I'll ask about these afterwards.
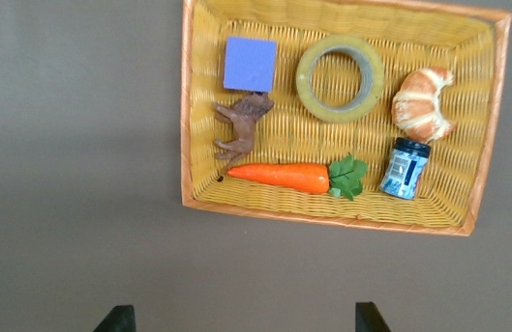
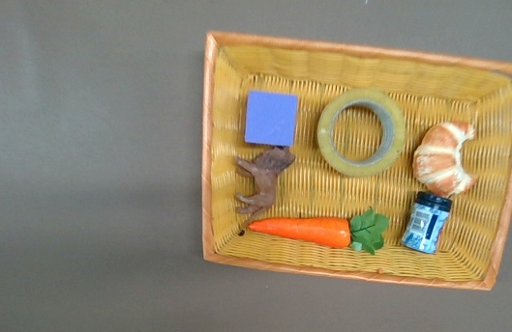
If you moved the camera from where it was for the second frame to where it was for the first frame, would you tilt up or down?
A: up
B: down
B: down

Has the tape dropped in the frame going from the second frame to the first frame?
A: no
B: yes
A: no

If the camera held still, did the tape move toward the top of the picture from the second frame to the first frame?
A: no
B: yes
B: yes

